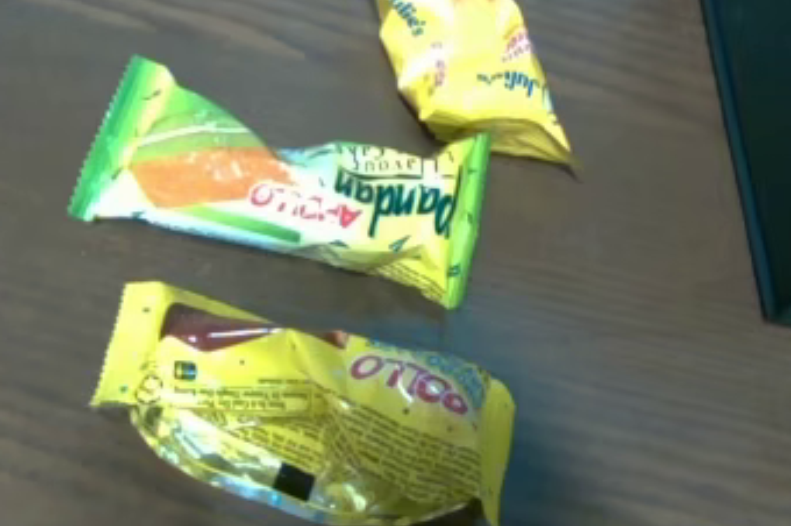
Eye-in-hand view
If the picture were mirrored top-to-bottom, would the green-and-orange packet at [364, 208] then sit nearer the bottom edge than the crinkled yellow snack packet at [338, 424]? Yes
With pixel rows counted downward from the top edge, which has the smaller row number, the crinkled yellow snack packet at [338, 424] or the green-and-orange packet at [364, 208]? The green-and-orange packet
